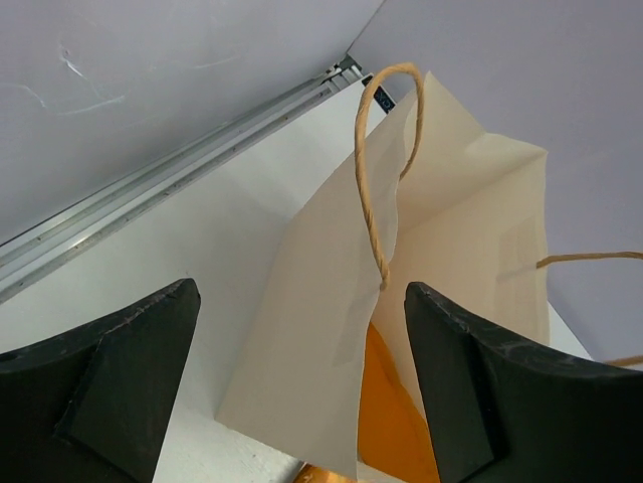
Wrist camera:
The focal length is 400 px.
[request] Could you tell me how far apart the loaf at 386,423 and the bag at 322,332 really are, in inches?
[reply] About 3.7 in, straight-line.
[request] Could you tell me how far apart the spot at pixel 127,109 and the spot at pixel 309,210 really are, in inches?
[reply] About 8.1 in, straight-line.
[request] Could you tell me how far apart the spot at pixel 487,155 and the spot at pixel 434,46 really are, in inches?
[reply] About 15.7 in, straight-line.
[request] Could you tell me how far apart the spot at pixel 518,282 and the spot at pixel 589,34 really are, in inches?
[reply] About 15.8 in, straight-line.
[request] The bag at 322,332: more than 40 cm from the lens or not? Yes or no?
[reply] No.
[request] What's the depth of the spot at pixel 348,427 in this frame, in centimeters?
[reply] About 18.6 cm from the camera.
